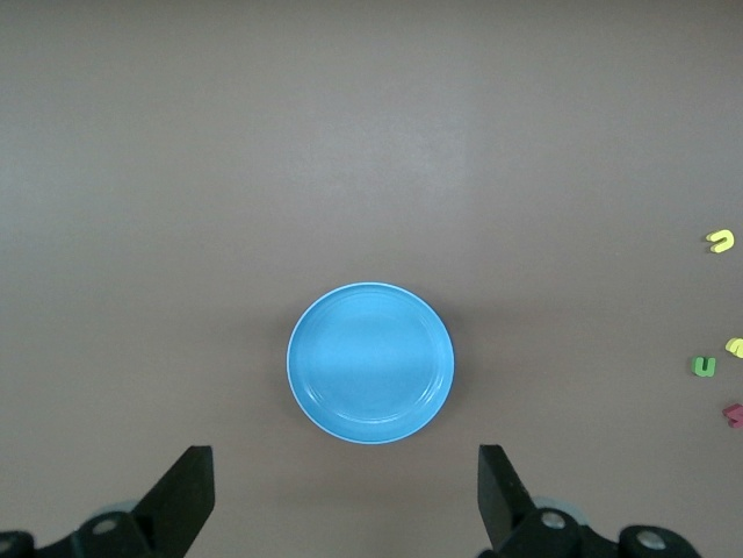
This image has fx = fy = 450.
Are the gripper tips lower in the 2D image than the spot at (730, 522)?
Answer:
No.
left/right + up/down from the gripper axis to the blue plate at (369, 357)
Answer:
Right: 0.3 centimetres; down: 6.1 centimetres.
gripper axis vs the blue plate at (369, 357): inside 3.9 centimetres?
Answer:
No.
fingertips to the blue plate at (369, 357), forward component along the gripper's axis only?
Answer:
38.1 centimetres.
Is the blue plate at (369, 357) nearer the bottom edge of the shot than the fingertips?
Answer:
No.
